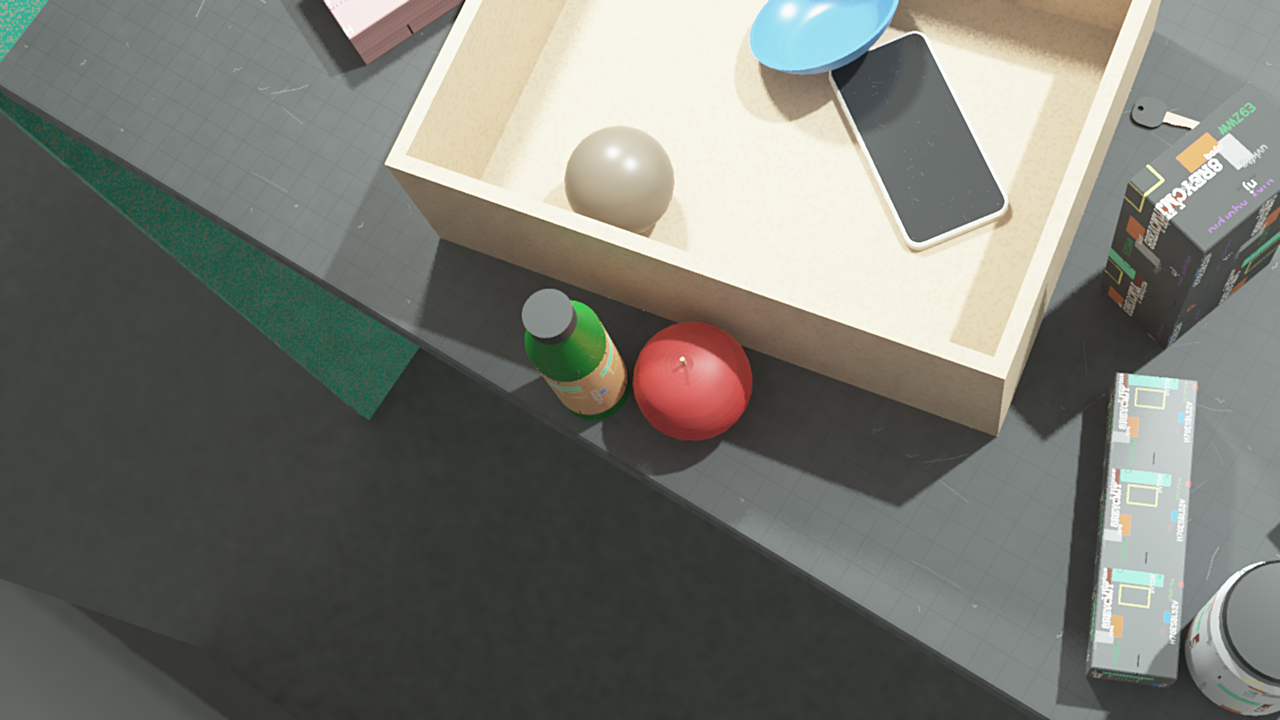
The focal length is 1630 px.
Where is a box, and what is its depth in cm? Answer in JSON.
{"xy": [1142, 530], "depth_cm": 94.3}
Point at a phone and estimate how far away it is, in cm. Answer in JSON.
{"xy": [918, 141], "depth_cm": 107.3}
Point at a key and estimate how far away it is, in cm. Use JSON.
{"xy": [1157, 115], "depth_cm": 105.8}
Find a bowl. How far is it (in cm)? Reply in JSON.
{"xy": [817, 32], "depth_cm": 111.0}
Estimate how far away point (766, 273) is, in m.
1.071
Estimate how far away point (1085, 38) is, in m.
1.084
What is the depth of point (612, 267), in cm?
101.7
